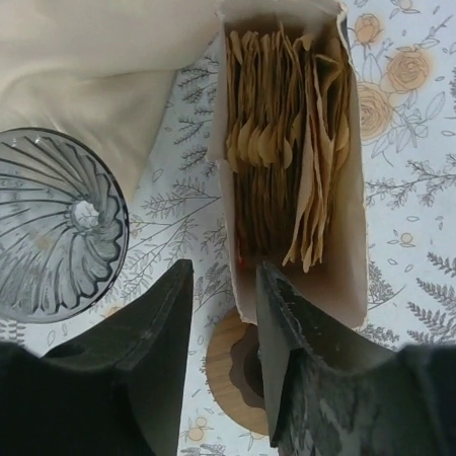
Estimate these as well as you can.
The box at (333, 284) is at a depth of 20.4 centimeters.
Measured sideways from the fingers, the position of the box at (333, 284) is 5.1 centimeters to the right.
